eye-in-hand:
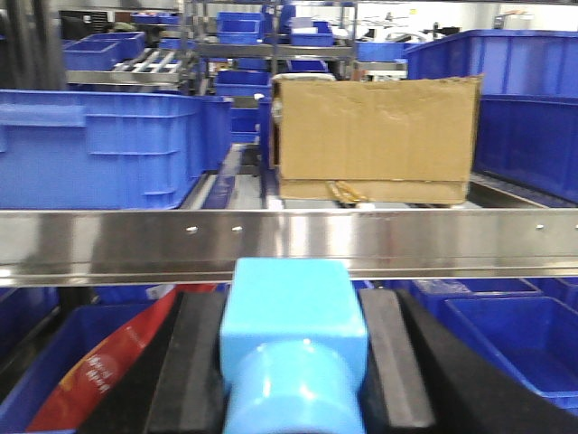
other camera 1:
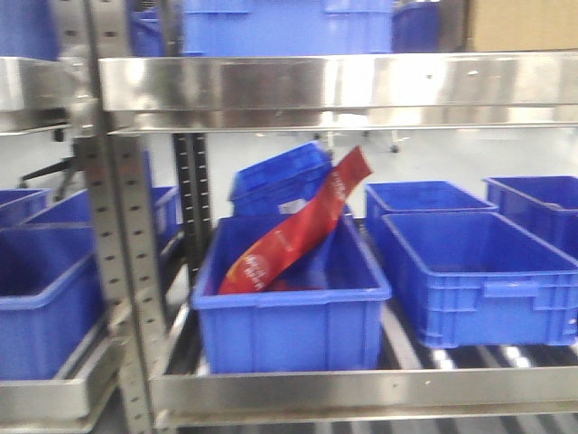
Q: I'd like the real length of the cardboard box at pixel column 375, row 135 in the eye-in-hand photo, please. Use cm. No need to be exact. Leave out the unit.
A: 34
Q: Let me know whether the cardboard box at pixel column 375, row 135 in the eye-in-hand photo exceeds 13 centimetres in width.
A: Yes.
